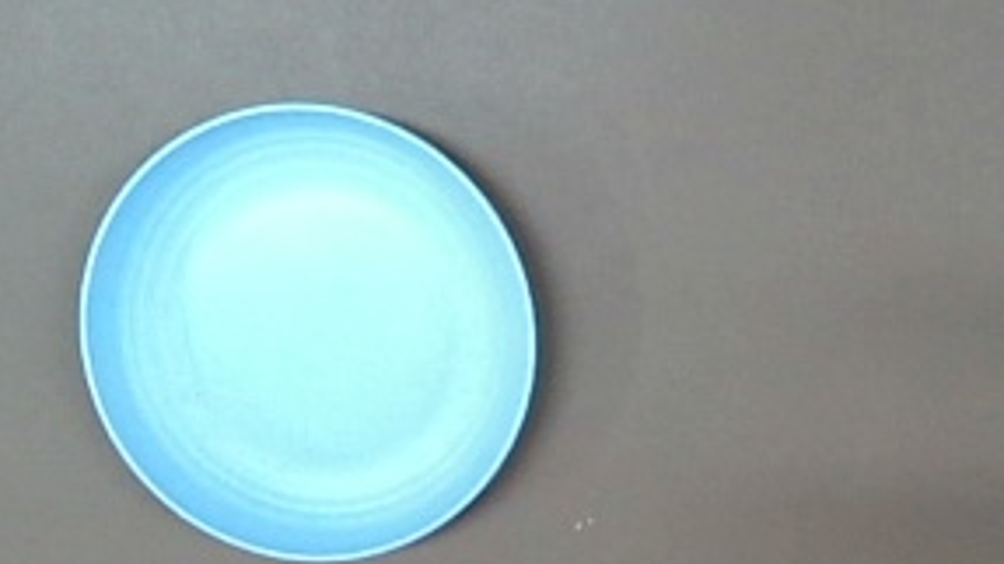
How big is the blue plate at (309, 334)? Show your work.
Physical span ≈ 20.0 cm
Opposite edges: (82, 334), (540, 334)
Apparent span = 540 - 82 = 458 px
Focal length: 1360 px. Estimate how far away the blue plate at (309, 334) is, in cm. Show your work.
Depth = focal length * physical span / apparent span = 1360 * 20.0 / 458 = 59.4 cm
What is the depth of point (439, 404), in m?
0.60
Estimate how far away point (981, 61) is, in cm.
57.8
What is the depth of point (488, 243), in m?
0.58
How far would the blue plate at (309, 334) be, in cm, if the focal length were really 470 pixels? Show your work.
Depth = focal length * physical span / apparent span = 470 * 20.0 / 458 = 20.5 cm
